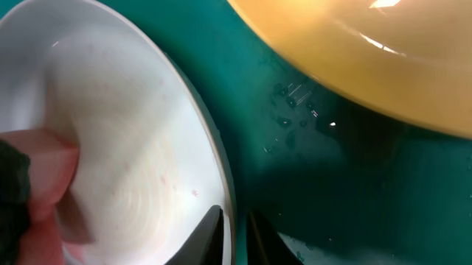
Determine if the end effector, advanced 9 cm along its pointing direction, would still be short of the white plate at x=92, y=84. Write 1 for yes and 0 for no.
0
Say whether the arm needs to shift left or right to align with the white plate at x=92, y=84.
Left
